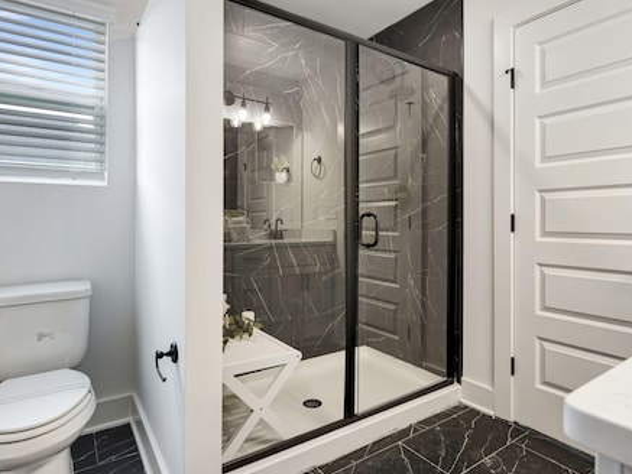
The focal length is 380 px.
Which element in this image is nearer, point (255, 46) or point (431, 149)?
point (255, 46)

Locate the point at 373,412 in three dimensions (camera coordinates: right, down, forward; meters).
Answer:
(0.30, 0.92, 2.08)

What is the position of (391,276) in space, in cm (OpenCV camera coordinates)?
(46, 24, 238)

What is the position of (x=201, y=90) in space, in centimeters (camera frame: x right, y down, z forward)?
(-39, -50, 127)

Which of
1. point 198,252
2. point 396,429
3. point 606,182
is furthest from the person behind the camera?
point 396,429

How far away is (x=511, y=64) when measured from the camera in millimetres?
2065

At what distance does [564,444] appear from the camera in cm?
194

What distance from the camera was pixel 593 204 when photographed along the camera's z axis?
180cm

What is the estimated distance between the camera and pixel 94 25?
2.02 meters

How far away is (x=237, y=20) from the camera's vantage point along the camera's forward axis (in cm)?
176

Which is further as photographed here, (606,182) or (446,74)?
(446,74)

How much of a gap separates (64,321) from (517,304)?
233 centimetres

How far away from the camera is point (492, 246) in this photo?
2222 mm

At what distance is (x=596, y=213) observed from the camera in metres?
1.80

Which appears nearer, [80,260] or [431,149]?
[80,260]

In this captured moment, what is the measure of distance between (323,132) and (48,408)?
5.70 feet

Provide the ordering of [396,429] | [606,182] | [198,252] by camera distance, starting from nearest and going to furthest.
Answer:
[198,252], [606,182], [396,429]

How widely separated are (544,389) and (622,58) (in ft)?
5.33

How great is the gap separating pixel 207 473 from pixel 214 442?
10 centimetres

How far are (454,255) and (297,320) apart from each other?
3.53 ft

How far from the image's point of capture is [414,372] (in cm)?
246

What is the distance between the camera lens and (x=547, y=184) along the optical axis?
6.42 ft

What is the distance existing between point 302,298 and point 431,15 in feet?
6.81
